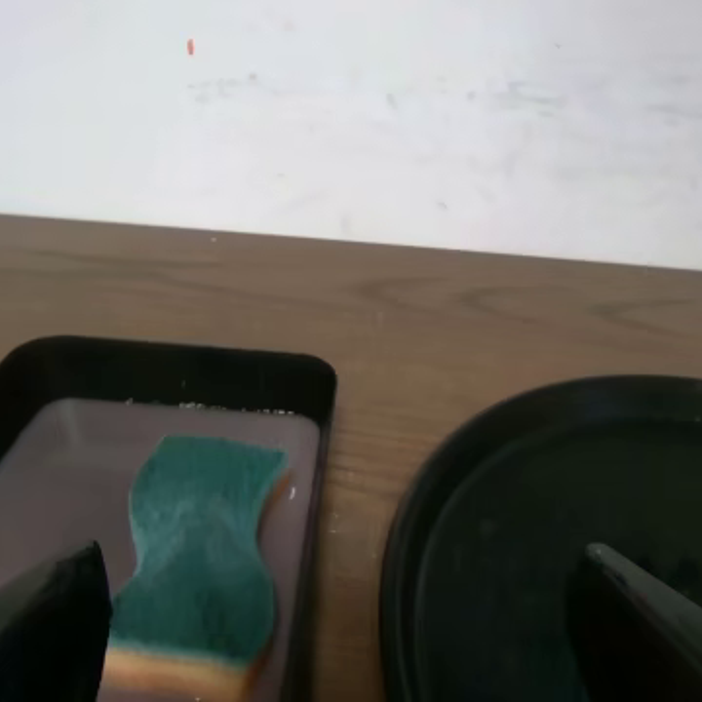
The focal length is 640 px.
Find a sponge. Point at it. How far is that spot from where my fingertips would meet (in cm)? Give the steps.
Where the fingertips would meet: at (333, 576), depth ≈ 9.5 cm
Sponge: at (194, 603), depth ≈ 24.0 cm
Ahead = object depth - fingertip depth = 24.0 - 9.5 = 14.5 cm
Right of the fingertips ≈ -5.5 cm
Down from the fingertips ≈ 6.2 cm
Straight-line distance = sqrt(ahead^2 + right^2 + down^2) = sqrt(14.5^2 + (-5.5)^2 + 6.2^2) = 16.7 cm
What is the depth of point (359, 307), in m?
0.504
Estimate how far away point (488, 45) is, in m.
0.506
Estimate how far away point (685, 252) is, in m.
0.580
